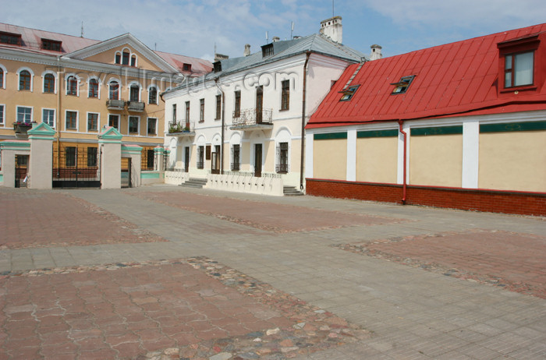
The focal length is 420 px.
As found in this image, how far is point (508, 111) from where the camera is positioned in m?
14.2

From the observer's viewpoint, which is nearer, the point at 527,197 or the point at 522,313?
the point at 522,313

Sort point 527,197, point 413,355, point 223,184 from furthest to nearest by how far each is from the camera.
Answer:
point 223,184
point 527,197
point 413,355

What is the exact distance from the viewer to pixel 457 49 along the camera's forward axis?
18.7 m

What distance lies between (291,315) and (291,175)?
19.1m

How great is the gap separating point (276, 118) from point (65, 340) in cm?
2166

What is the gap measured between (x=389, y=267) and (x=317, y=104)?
17271mm

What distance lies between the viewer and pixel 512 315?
179 inches

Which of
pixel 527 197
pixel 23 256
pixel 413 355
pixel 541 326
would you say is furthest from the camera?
pixel 527 197

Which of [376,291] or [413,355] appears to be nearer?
[413,355]

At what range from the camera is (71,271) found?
6.01 m

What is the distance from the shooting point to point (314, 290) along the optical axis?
17.6ft

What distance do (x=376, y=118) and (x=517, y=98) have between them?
575cm

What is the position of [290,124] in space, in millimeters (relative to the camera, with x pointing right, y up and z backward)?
(983, 3124, -23688)

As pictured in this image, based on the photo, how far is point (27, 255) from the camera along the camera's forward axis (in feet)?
22.8

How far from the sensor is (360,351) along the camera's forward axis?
3.66 m

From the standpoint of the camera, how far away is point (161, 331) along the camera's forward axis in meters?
3.94

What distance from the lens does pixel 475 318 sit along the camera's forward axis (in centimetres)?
450

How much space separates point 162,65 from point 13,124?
15168 mm

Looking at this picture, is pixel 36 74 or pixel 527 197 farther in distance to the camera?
pixel 36 74

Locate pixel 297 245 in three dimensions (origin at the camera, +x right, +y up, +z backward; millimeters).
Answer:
(482, -1294, -8305)

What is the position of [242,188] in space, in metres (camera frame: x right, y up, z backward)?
(-1.74, -0.52, -24.53)

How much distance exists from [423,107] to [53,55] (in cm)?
3418
